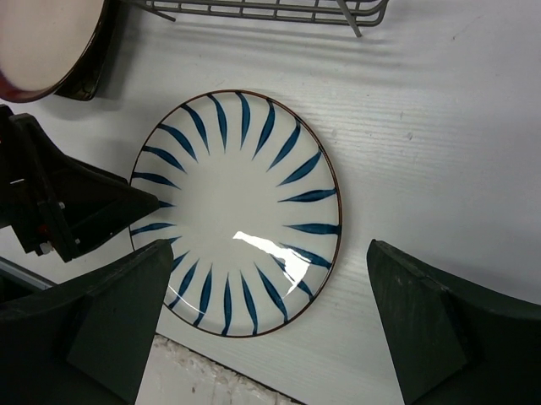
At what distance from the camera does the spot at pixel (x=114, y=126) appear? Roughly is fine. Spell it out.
thirty-four centimetres
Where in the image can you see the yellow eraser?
not in the image
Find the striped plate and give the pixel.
(x=237, y=211)
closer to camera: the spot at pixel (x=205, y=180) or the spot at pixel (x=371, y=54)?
the spot at pixel (x=371, y=54)
